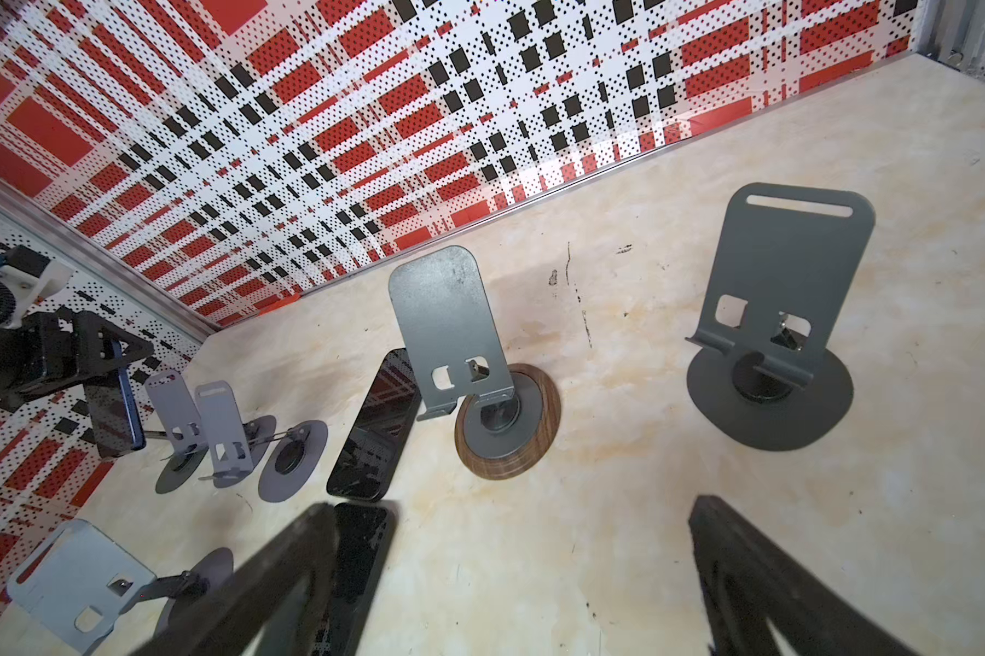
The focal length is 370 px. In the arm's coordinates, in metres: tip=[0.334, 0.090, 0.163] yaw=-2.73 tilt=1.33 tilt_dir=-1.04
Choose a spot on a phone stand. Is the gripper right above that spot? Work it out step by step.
Phone stand: pixel (811, 244)
Where the gripper would land: (636, 637)
Offset right in the image: about 0.129 m
Offset up in the image: about 0.105 m
Image right, in the arm's axes = (cos(yaw), sin(yaw)) = (cos(-2.73), sin(-2.73)) = (-0.916, -0.400)
Image up, in the arm's axes = (-sin(yaw), cos(yaw)) = (0.400, -0.916)
Move = offset right * image right + offset up * image up = 0.129 * (-0.916, -0.400) + 0.105 * (0.400, -0.916) = (-0.076, -0.148) m
New position = tip + move = (0.334, 0.090) + (-0.076, -0.148) = (0.258, -0.058) m
Distance to move = sqrt((-0.076)^2 + (-0.148)^2) = 0.166 m
Lined up (within 0.02 m)? 0.166 >= 0.02, so no
